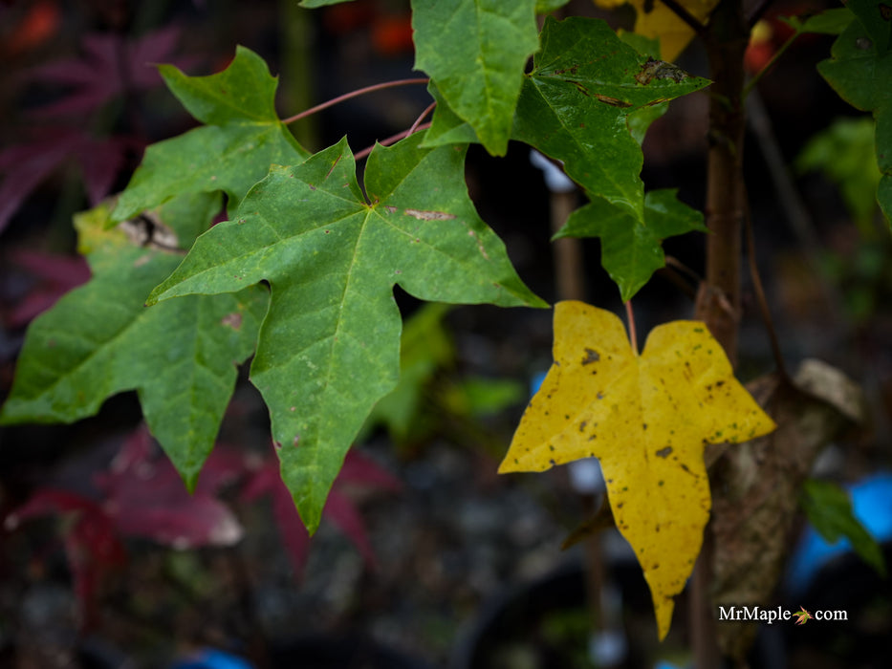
How far does the yellow maple leaf at (640, 430) lie from the point of view of this shot?
Answer:
As far as I can tell, the yellow maple leaf at (640, 430) is 25.3 cm from the camera.
The maple leaf at (346, 286) is less than 49 cm from camera, true?
Answer:
Yes
Not the pixel distance, the real one: how far is the purple leaf at (107, 70) from the thin branch at (761, 293)?
Answer:
Measured point to point, the purple leaf at (107, 70) and the thin branch at (761, 293) are 29.6 cm apart.
quick check: the purple leaf at (107, 70) or the reddish leaf stem at (353, 96) closer to cam?
Answer:
The nearer to the camera, of the purple leaf at (107, 70) and the reddish leaf stem at (353, 96), is the reddish leaf stem.
Determine whether the spot at pixel (124, 477) or the thin branch at (761, 293) is closer to the camera.
Answer:
Comparing how far the spot at pixel (124, 477) and the thin branch at (761, 293) are from the camera, the nearer is the thin branch at (761, 293).
Find the distance between the spot at pixel (307, 295) and the camera.
Answer:
In camera coordinates, the spot at pixel (307, 295) has a depth of 23.6 cm.
distance from camera to the spot at pixel (312, 343)?
Answer:
Relative to the camera, the spot at pixel (312, 343) sits at a depth of 23.1 cm.
What's the range from the camera to the spot at pixel (641, 399)?
Answer:
The spot at pixel (641, 399) appears at a camera distance of 25.7 cm.
